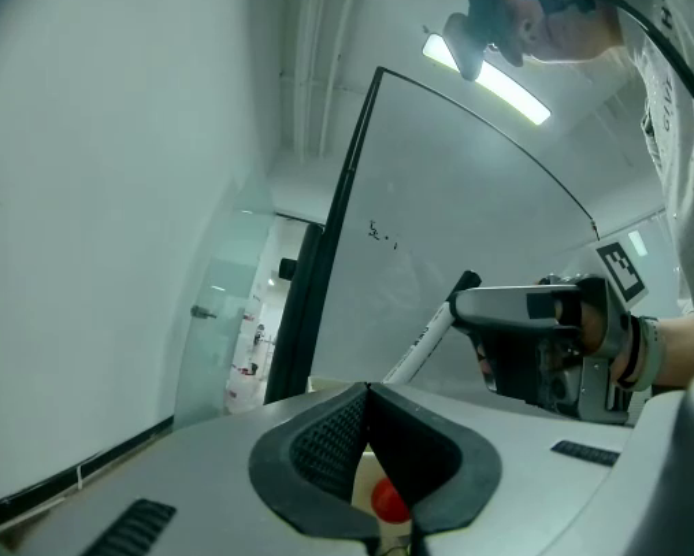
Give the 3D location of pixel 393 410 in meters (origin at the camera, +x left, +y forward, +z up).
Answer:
(-0.020, 0.080, -0.059)

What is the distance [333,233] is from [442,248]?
17.1 cm

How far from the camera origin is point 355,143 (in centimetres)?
32.4

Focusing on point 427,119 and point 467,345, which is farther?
point 427,119

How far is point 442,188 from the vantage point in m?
0.34

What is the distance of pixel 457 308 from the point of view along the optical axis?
0.15 metres

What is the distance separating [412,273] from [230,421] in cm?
25.7

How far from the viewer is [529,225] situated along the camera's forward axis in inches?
15.68

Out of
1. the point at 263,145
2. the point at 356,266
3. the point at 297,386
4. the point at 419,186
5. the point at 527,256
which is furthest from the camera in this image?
the point at 263,145

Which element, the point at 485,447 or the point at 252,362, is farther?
the point at 252,362

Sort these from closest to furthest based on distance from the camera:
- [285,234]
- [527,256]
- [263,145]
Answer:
[527,256]
[263,145]
[285,234]

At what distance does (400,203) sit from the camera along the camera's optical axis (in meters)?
0.30

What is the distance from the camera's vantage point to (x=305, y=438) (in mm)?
63

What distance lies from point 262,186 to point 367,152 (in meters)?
2.39

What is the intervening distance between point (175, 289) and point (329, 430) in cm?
168.4

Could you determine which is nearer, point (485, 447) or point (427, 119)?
point (485, 447)

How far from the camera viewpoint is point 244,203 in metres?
2.00

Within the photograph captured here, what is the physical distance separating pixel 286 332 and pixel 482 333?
18.7cm

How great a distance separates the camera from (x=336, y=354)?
0.22m

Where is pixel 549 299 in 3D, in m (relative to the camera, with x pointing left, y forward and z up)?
(-0.150, 0.112, -0.015)

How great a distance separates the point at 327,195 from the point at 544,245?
265.8 cm

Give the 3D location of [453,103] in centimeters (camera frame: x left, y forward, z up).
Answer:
(-32.2, 49.0, 55.8)

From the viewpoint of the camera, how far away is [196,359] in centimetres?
146.6
